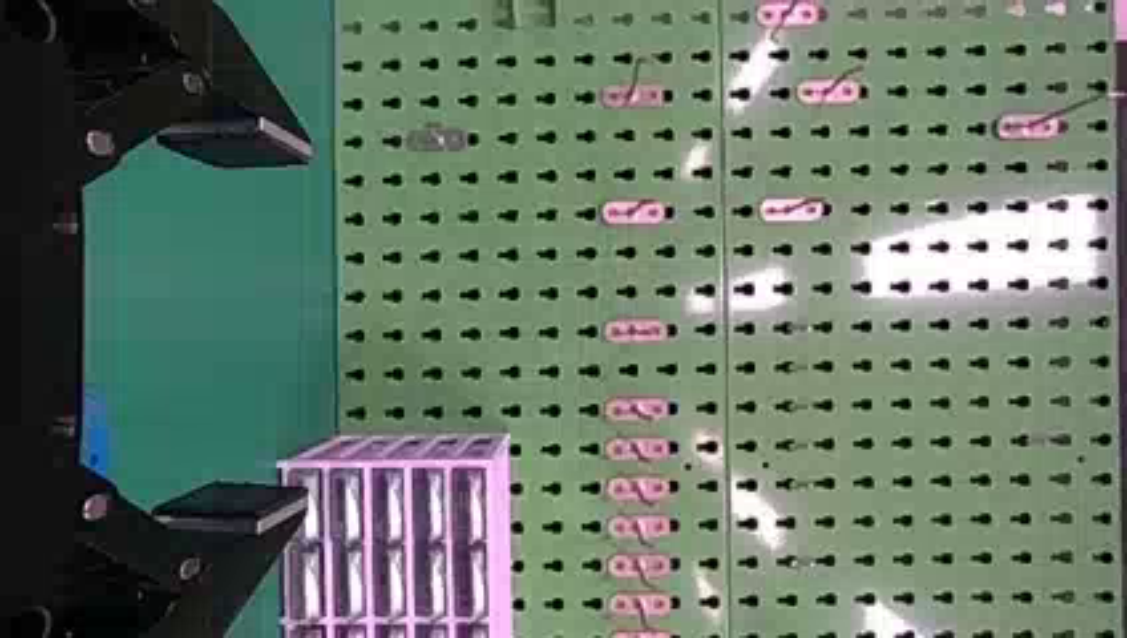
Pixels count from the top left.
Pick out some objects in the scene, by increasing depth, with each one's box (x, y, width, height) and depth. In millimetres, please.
1. pink drawer organizer: [279, 436, 234, 202], 575 mm
2. pink pegboard hook: [997, 114, 72, 27], 721 mm
3. pink pegboard hook: [797, 80, 67, 26], 726 mm
4. pink pegboard hook: [760, 197, 69, 26], 727 mm
5. pink pegboard hook: [603, 199, 64, 27], 728 mm
6. pink pegboard hook: [606, 476, 69, 29], 728 mm
7. pink pegboard hook: [606, 439, 66, 24], 729 mm
8. pink pegboard hook: [603, 396, 69, 27], 729 mm
9. green pegboard: [338, 0, 784, 638], 729 mm
10. pink pegboard hook: [603, 319, 69, 24], 731 mm
11. pink pegboard hook: [609, 516, 66, 26], 731 mm
12. pink pegboard hook: [606, 553, 66, 27], 731 mm
13. pink pegboard hook: [601, 85, 66, 24], 732 mm
14. pink pegboard hook: [609, 593, 66, 24], 736 mm

